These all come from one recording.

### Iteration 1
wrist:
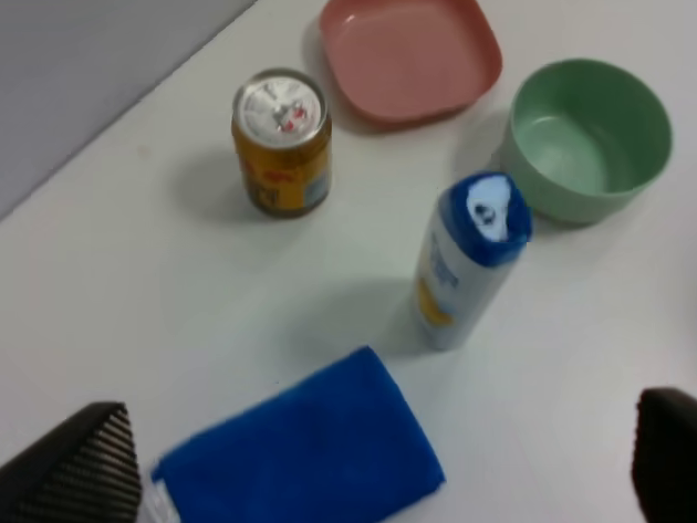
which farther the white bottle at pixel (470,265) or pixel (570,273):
Pixel (570,273)

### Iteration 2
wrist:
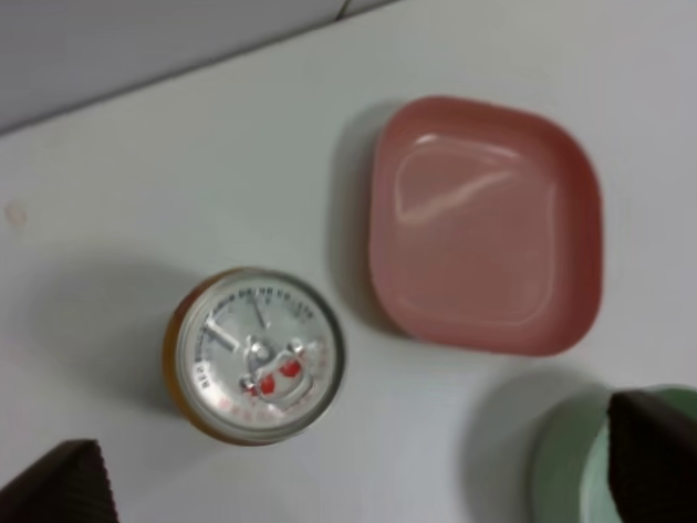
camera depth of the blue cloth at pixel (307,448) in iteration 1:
38.5 centimeters

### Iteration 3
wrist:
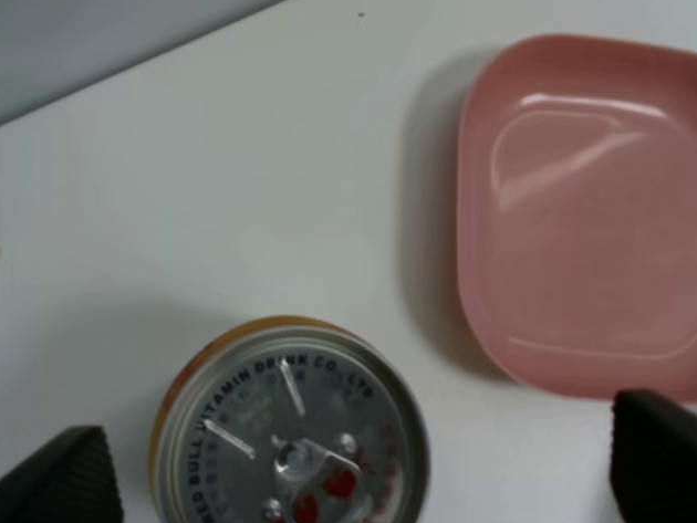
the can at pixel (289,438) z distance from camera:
14.2 centimeters
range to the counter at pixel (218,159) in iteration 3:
23.4 centimeters
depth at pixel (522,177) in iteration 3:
25.5 centimeters
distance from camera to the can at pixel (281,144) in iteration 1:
40.7 centimeters
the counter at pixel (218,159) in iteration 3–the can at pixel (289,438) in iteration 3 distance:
12.2 centimeters
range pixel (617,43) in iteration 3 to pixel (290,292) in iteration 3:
15.2 centimeters
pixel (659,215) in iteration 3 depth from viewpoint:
26.4 centimeters
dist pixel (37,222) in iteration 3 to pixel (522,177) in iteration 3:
17.1 centimeters
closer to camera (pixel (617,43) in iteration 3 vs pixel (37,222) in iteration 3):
Pixel (37,222) in iteration 3
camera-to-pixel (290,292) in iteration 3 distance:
23.1 centimeters
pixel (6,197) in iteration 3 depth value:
21.7 centimeters
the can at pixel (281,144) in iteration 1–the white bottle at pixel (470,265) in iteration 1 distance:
14.7 centimeters
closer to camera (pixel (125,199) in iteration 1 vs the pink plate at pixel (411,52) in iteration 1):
Pixel (125,199) in iteration 1
